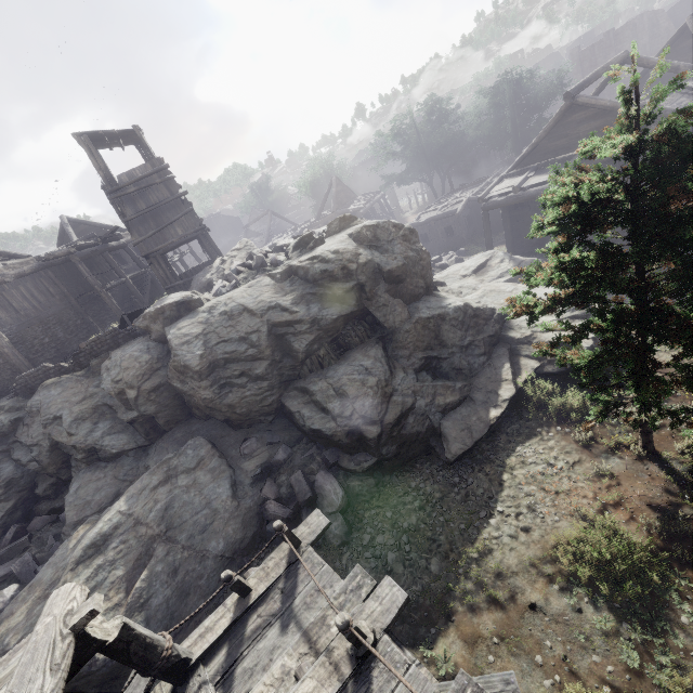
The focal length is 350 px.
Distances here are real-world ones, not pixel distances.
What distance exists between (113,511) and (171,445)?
3205 mm

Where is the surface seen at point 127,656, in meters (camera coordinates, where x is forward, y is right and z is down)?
(4.79, -3.03, 4.29)

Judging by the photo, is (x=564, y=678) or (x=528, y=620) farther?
(x=528, y=620)

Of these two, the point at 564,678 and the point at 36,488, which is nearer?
the point at 564,678

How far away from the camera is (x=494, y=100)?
34625 mm

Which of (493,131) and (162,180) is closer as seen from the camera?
(162,180)

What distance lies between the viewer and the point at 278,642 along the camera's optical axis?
5559 millimetres

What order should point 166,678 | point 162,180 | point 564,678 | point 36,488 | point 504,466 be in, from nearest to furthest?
point 166,678
point 564,678
point 504,466
point 36,488
point 162,180

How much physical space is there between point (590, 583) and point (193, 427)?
40.2 feet

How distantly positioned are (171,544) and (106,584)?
152 cm

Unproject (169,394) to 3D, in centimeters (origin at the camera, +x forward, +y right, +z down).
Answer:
(1277, -652, 178)

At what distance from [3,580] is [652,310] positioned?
1963cm

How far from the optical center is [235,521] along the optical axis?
1024 centimetres

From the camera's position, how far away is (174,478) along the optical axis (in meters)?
10.6

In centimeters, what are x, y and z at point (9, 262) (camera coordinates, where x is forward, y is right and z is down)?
(1933, -1881, -468)

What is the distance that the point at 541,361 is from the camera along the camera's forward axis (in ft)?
38.5

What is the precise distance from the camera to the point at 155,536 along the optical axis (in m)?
9.37

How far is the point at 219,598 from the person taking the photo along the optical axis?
9.23 m

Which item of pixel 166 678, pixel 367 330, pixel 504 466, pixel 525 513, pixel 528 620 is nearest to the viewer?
pixel 166 678

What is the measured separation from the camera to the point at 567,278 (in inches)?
234

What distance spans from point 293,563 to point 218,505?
4804 millimetres

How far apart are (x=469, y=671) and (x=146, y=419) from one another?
12107 mm

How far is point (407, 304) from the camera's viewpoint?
13.6 m
